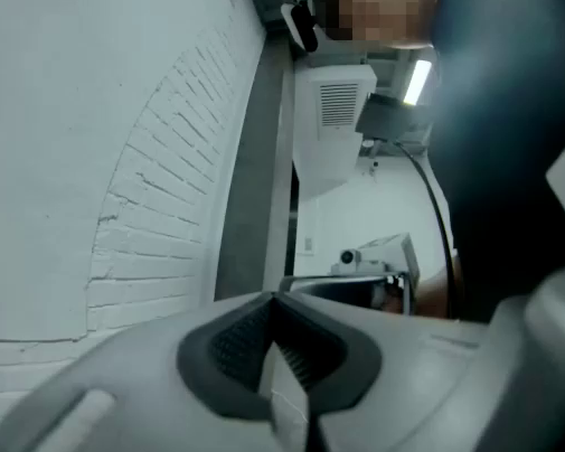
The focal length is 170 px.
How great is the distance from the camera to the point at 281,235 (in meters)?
0.86

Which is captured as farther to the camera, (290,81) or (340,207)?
(340,207)

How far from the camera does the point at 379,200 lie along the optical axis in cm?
331.4

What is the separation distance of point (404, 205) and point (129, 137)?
415.8 cm

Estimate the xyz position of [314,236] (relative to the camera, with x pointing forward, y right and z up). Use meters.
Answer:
(3.253, 0.623, -0.206)

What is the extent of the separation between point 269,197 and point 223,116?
428 millimetres

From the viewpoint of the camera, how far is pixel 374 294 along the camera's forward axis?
0.15 metres

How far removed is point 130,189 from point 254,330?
42.2 centimetres

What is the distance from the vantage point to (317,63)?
1.26 m

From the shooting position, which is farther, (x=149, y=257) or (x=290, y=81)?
(x=290, y=81)

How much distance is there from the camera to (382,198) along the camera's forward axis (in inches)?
130.68

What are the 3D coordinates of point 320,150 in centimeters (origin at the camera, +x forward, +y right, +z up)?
(232.5, 57.6, 109.5)

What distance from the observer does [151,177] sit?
0.35 meters

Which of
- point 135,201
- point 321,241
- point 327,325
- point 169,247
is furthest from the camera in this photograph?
point 321,241

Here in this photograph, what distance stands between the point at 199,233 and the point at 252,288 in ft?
0.93

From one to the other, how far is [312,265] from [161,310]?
9.511 feet

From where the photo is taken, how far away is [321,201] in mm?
3425

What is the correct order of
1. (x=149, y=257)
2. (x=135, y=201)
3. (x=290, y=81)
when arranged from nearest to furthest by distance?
(x=135, y=201), (x=149, y=257), (x=290, y=81)

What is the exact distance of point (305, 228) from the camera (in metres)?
3.32

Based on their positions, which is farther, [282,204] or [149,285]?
[282,204]

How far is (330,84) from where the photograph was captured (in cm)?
128.1

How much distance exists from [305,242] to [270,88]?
107.67 inches

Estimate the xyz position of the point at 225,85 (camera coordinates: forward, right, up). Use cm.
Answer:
(60.4, -25.0, 65.5)
